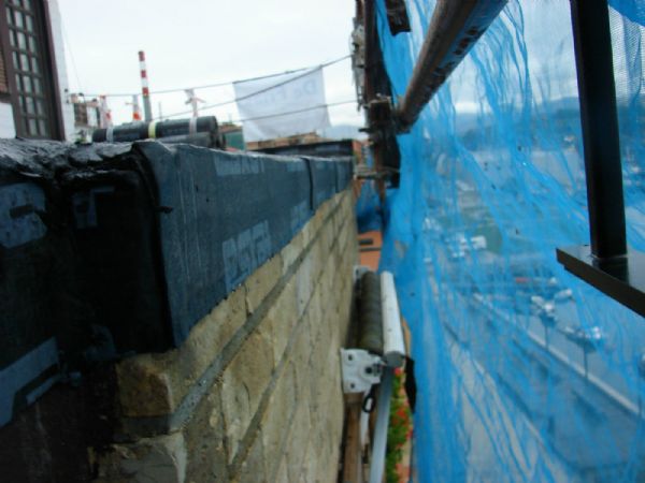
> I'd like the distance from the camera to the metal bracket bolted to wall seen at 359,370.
That's 2.35 meters.
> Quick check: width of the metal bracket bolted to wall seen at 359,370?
My estimate is 0.14 meters.
